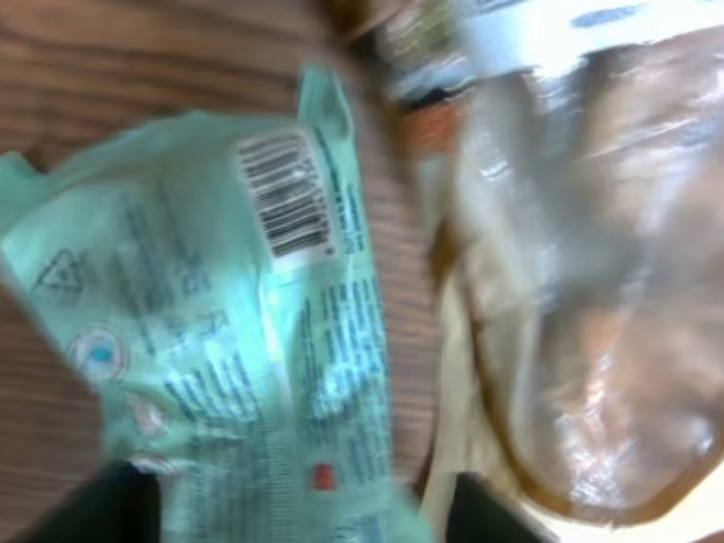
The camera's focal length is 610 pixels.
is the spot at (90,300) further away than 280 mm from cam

No.

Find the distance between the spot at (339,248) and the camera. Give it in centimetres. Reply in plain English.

From the viewpoint of this photo, the spot at (339,248) is 12.7 cm away.

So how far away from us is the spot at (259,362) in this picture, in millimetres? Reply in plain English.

The camera sees the spot at (259,362) at a depth of 127 mm.

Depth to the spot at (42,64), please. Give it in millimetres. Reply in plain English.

In camera coordinates, the spot at (42,64) has a depth of 132 mm.

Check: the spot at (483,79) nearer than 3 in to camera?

No.

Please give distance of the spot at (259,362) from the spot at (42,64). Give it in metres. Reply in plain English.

The spot at (42,64) lies at a distance from the spot at (259,362) of about 0.084 m.

